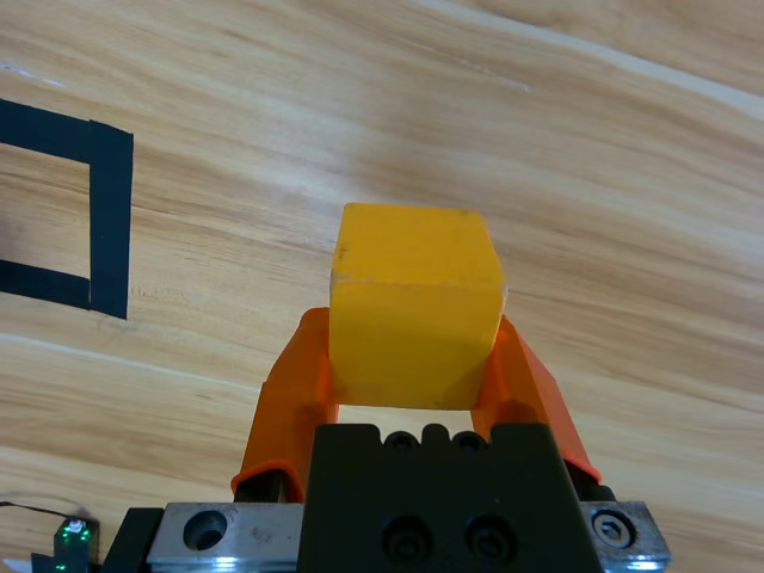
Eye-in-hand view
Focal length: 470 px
Q1. From this vantage point, how far off is the yellow matte cube?
1. 18.8 cm
2. 11.1 cm
3. 31.9 cm
A1. 2

Q2. Find the true width of the yellow matte cube.
1. 2.2 cm
2. 14.5 cm
3. 7.7 cm
4. 4.1 cm
A2. 4

